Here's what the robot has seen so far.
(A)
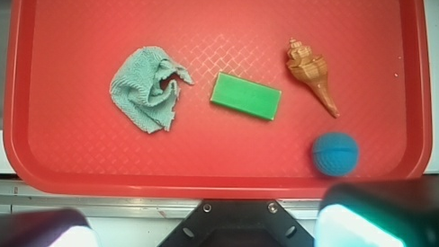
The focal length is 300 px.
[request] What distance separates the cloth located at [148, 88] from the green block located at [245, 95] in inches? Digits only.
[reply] 3.4
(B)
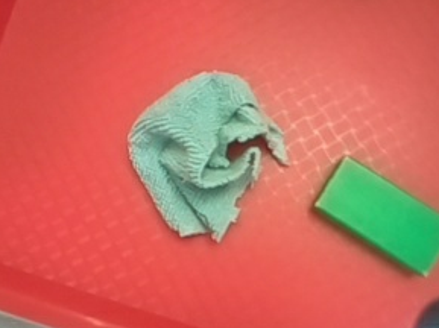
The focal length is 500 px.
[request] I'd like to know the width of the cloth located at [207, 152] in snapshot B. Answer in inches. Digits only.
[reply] 2.6
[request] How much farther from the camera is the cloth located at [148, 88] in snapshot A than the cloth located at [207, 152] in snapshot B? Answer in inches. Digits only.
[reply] 1.4
